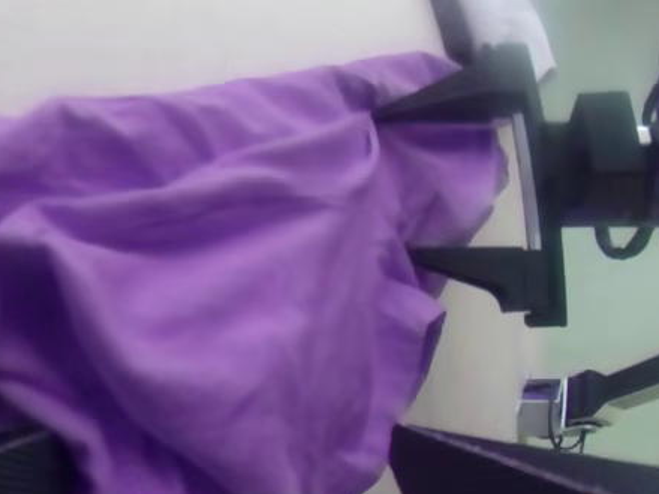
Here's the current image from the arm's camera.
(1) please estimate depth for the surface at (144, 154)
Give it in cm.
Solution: The camera is 13.3cm from the surface at (144, 154).
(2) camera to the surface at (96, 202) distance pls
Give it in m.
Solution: The camera is 0.114m from the surface at (96, 202).
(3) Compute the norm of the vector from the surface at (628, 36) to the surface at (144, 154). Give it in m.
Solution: Roughly 2.076m in a straight line.
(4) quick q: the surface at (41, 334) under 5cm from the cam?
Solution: No
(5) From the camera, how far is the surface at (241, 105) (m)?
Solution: The depth is 0.175m.
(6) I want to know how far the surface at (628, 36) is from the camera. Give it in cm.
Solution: It's roughly 161.8cm from the lens.
